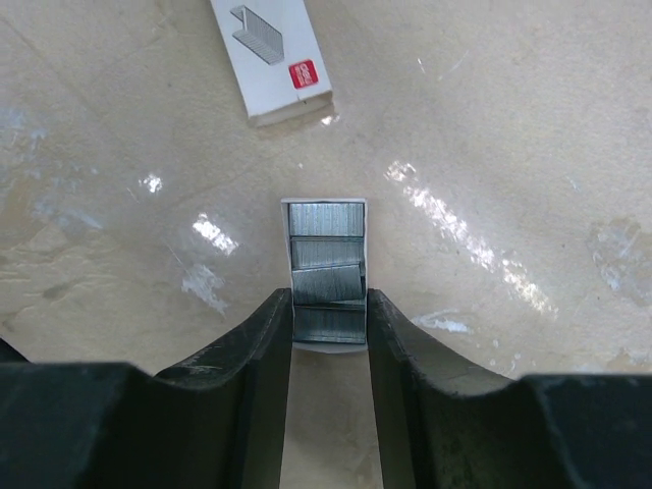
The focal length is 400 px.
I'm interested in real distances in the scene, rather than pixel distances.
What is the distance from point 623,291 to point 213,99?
0.573 ft

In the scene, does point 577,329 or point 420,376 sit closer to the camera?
point 420,376

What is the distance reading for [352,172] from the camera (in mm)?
152

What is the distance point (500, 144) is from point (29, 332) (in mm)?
199

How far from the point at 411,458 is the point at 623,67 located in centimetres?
16.3

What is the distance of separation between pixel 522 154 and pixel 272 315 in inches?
4.36

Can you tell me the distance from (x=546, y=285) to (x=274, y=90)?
12.4cm

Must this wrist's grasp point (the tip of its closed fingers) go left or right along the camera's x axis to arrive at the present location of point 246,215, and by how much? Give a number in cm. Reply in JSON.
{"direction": "left", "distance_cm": 3.2}

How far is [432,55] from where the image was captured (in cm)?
14.9

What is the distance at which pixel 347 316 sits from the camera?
0.145 m

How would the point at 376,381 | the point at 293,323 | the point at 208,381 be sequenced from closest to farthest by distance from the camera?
the point at 208,381
the point at 376,381
the point at 293,323

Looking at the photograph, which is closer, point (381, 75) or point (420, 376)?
point (420, 376)

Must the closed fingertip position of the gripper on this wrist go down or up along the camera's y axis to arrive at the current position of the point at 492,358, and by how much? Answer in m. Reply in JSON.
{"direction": "down", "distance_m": 0.024}

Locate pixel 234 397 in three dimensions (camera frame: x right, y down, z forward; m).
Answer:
(-0.015, 0.022, 0.060)

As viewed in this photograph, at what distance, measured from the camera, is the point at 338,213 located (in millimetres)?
148

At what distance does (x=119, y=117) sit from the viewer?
0.152 m

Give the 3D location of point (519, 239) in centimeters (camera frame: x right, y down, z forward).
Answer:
(7.1, -0.4, 15.3)

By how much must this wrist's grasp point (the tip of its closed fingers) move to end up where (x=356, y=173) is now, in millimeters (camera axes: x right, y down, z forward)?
(10, -47, 3)

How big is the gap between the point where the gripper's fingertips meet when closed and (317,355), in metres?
0.025

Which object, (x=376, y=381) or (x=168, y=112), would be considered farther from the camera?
(x=168, y=112)

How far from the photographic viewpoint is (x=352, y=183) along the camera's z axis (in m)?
0.153

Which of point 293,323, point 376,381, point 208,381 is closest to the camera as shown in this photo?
point 208,381

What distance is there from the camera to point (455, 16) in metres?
0.148

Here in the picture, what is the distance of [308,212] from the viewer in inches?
5.86

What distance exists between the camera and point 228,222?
0.507ft

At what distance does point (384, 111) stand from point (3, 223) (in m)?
0.155

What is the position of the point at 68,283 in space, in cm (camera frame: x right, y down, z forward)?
(-10.5, 1.3, 15.7)
